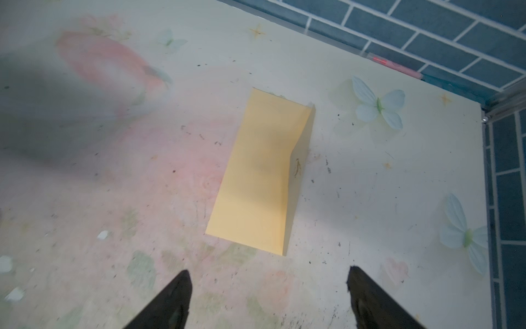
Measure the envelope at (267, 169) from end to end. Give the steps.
Physical span ≈ 22.1 cm
Edges: (245, 244), (288, 100)
Apparent span = √((288 - 245)² + (244 - 100)²) = 150 px
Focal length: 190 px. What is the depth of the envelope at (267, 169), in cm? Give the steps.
Distance = focal length × physical span / apparent span = 190 × 22.1 / 150 = 28.0 cm
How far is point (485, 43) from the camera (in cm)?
31.2
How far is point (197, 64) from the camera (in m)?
0.303
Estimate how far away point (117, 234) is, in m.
0.228
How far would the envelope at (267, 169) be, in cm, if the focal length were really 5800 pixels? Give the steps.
Distance = focal length × physical span / apparent span = 5800 × 22.1 / 150 = 854.5 cm
